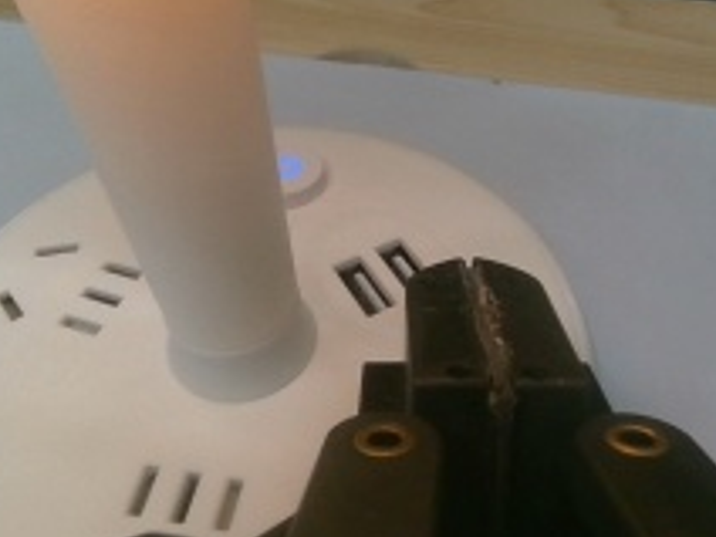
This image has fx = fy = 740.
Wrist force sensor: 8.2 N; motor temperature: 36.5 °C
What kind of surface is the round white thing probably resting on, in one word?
Table
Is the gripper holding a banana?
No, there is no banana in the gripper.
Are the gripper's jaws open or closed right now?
The gripper's jaws are closed.
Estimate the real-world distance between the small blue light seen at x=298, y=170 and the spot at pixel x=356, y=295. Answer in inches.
Best guess: 1.3 inches.
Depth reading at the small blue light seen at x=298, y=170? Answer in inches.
Estimated at 5.8 inches.
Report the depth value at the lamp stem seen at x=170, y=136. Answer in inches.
Maybe 3.1 inches.
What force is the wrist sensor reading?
The wrist force sensor reads 8.2 N.
